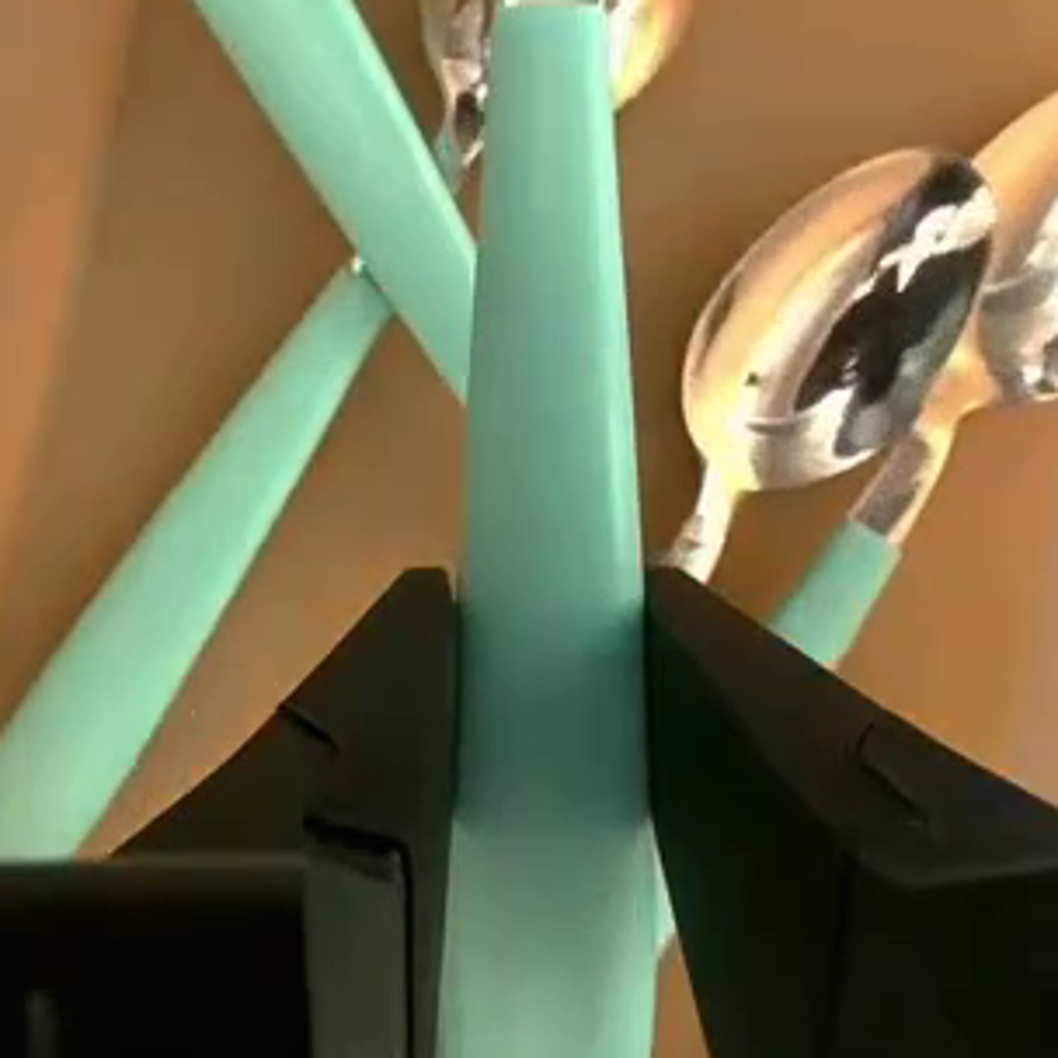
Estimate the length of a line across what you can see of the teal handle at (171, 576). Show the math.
Physical size ≈ 1.8 cm
Endpoints: (128, 548), (224, 611)
Size in pixels = sqrt((224 - 128)^2 + (611 - 548)^2) = 115 px
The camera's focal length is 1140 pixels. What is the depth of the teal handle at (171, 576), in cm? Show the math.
Depth = focal length * physical size / size in pixels = 1140 * 1.8 / 115 = 17.8 cm
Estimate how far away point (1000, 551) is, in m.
0.193
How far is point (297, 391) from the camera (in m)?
0.174
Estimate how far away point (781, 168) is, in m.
0.186
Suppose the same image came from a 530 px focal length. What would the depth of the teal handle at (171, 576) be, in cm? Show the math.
Depth = focal length * physical size / size in pixels = 530 * 1.8 / 115 = 8.3 cm
